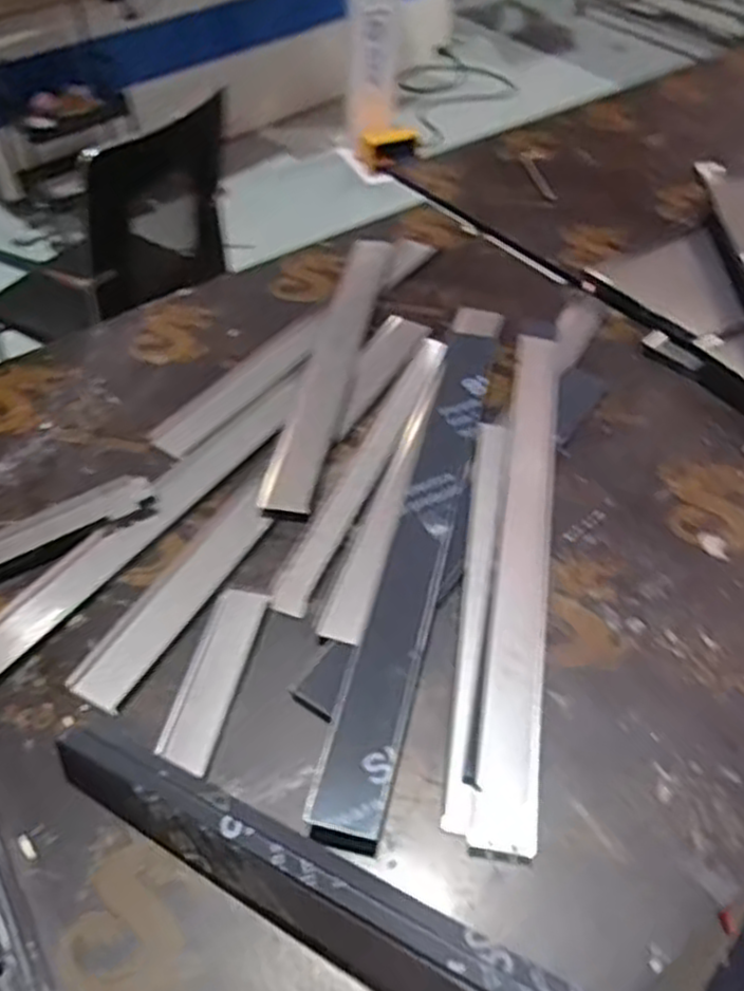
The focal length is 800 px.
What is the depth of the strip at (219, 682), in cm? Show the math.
Edge pixels: (246, 590), (177, 766)
Real span ~ 22.1 cm
Span in pixels = sqrt((246 - 177)**2 + (766 - 590)**2) = 189 px
Depth = focal length * real span / span in pixels = 800 * 22.1 / 189 = 93.5 cm
